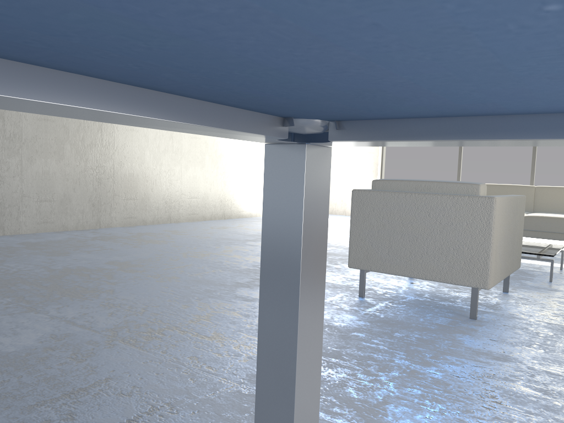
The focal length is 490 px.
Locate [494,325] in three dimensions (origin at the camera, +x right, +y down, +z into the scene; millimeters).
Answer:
(985, 528, 2266)

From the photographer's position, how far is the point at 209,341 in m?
1.89

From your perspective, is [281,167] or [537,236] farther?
[537,236]

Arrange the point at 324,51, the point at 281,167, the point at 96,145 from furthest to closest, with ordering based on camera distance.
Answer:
the point at 96,145
the point at 281,167
the point at 324,51

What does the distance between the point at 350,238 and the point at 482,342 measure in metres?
0.91

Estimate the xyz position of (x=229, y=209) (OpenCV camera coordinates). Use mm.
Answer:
(-753, -28, 6991)

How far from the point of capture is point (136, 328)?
201 centimetres

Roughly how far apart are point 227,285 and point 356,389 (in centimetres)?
145

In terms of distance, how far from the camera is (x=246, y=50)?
1.32 ft

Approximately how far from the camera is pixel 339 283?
3.01 m

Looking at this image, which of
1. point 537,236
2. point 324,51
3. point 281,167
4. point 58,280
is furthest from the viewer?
point 537,236

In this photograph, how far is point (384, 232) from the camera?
2578 millimetres

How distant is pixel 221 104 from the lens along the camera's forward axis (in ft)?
2.38

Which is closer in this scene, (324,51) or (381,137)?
(324,51)

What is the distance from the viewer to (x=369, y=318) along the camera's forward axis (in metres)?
2.30

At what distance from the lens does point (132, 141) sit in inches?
219

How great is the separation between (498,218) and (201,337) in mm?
1474

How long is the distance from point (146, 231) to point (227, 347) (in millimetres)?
3598

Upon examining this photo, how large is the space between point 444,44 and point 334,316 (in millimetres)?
2041

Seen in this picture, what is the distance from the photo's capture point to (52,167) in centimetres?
481

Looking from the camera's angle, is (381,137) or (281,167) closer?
(381,137)

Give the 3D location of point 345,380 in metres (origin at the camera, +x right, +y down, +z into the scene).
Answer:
(0.21, 0.55, 1.58)

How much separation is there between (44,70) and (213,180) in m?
6.22
